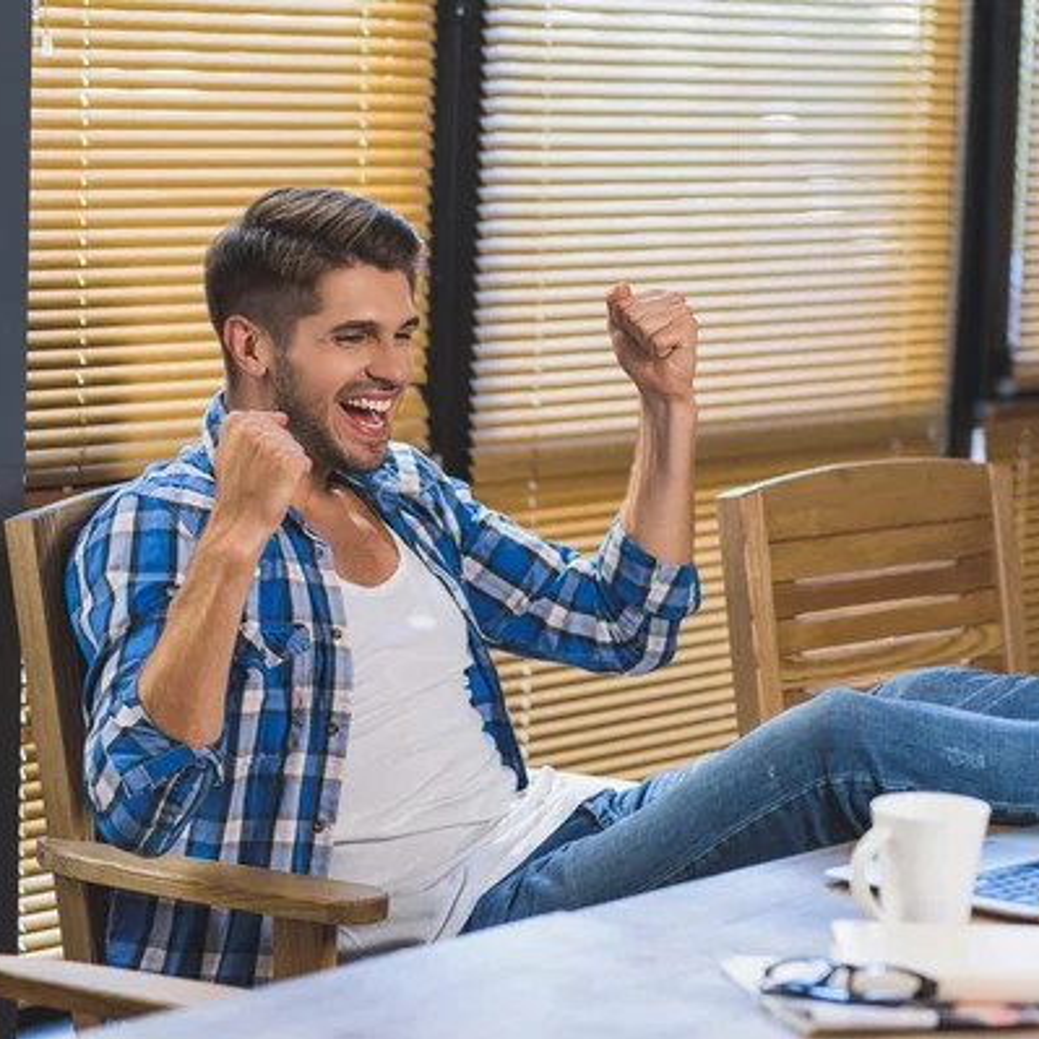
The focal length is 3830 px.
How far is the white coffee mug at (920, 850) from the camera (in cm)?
258.2
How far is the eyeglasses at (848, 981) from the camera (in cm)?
242.0
